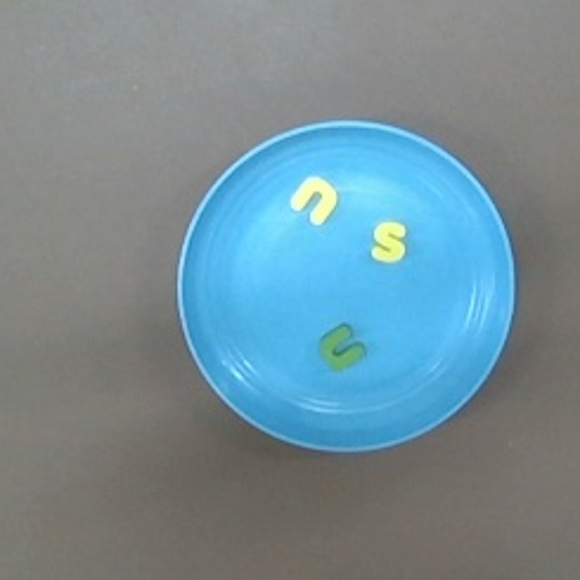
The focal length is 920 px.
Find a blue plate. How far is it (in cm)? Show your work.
Position in the image: (349, 261)
Edge pixels: (178, 286), (512, 286)
Size in pixels = 512 − 178 = 334 px
True size ≈ 19.6 cm
Depth = focal length × true size / size in pixels = 920 × 19.6 / 334 = 54.0 cm
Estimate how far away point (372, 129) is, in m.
0.521
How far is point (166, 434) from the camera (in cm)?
57.4
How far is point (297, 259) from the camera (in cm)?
55.3
